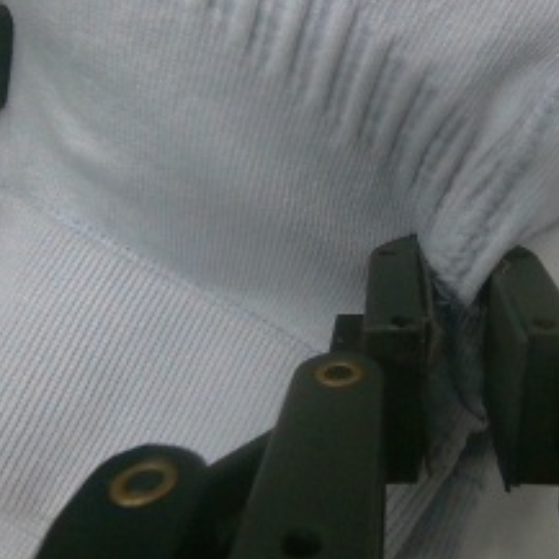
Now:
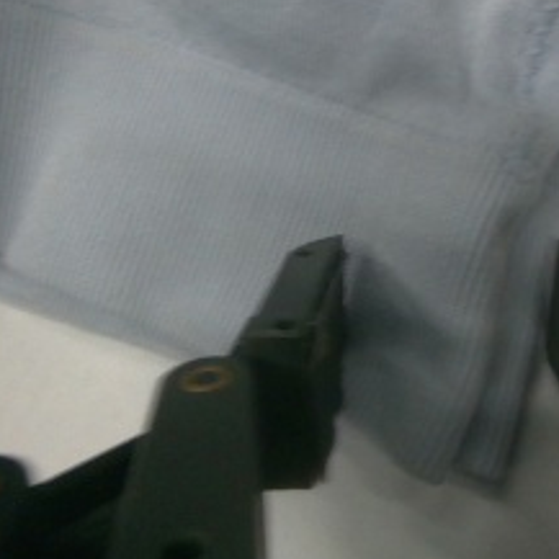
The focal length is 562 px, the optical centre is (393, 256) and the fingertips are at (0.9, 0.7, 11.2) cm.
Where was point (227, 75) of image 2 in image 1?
[116, 209]
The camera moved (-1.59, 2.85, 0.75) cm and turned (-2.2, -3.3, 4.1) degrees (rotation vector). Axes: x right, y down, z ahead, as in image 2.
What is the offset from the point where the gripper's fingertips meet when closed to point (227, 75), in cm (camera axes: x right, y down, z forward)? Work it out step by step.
Same point in image 1: (116, 209)
Lens distortion: small
Corrected for the turn = (116, 209) rotated by (2.2, 3.3, -4.1) degrees = (151, 207)
Shift in y = 207 - 75 = 132 px
Pixels from centre = 207 - 256 = -49 px
Depth = (focal length * move down - pixels from centre * move ahead) / shift = (562 * 2.85 - (-49) * 0.75) / 132 = (1601.7 - (-36.75)) / 132 = 1638.45 / 132 = 12.4 cm
Right of the camera = (x - centre x) * depth / focal length = (227 - 393) * 12.4 / 562 = -3.7 cm
Down from the camera = (y - centre y) * depth / focal length = (75 - 256) * 12.4 / 562 = -4.0 cm
Offset = (right, down, depth) - fingertips = (-3.7, -4.0, 12.4) - (0.9, 0.7, 11.2) = (-4.6, -4.7, 1.2) cm
Between the fingers? no
